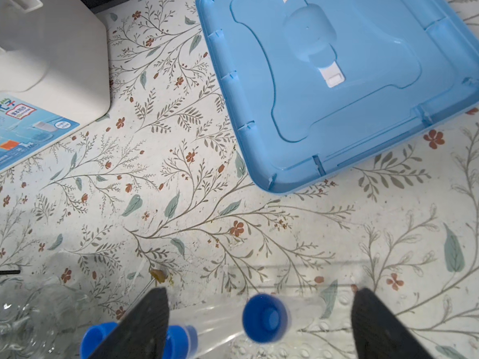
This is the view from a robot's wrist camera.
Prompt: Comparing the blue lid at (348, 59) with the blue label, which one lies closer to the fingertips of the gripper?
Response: The blue lid.

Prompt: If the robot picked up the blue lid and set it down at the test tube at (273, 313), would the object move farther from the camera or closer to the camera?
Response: Closer.

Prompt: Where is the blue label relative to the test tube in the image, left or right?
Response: Left.

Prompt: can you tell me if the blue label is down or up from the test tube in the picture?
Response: Up.

